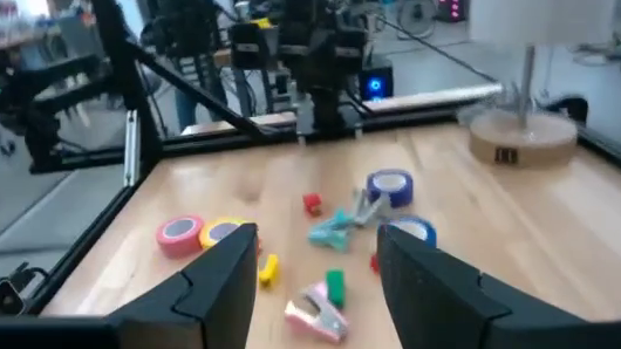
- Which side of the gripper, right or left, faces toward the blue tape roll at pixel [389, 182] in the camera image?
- right
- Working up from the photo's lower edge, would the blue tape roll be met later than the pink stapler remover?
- yes
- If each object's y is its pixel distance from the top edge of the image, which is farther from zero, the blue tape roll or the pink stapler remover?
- the pink stapler remover
